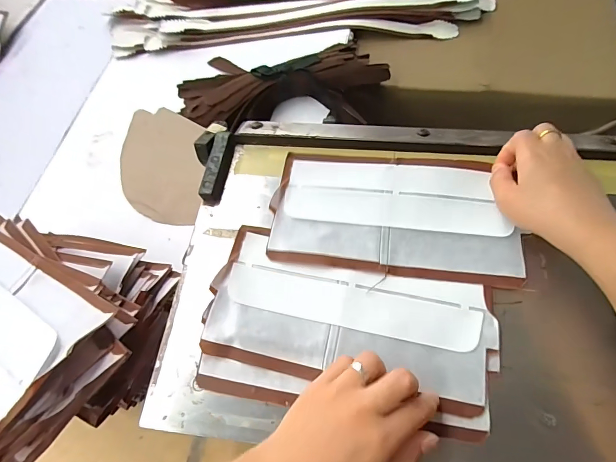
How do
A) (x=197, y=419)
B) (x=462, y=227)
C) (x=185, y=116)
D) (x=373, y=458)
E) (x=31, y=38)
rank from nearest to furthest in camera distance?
(x=373, y=458) → (x=197, y=419) → (x=462, y=227) → (x=185, y=116) → (x=31, y=38)

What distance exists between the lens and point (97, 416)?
0.32m

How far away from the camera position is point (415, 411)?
240mm

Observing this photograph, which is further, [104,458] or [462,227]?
[104,458]

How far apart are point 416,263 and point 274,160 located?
0.590 ft

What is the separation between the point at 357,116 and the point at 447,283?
1.136 ft

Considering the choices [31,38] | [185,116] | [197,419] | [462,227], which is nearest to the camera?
[197,419]

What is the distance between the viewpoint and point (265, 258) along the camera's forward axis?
1.109 feet

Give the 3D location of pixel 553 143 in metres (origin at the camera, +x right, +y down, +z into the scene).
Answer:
(0.204, -0.073, 0.303)

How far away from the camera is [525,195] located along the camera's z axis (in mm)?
293

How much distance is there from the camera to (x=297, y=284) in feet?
1.06

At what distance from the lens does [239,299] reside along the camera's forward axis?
0.32 metres

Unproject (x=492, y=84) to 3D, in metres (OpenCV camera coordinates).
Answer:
(0.306, -0.242, 0.602)

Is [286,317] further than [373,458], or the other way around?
[286,317]

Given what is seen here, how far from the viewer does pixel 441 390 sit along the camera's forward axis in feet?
0.91

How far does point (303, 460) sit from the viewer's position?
0.726 feet

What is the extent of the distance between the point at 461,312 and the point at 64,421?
321 millimetres

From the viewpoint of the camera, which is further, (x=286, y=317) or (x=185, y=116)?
(x=185, y=116)

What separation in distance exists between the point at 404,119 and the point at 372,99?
0.07 metres

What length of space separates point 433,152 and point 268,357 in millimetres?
261

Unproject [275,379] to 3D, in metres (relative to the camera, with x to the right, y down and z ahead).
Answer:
(-0.026, 0.120, 0.294)

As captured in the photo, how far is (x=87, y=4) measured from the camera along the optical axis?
2.479ft

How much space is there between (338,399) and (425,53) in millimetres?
605
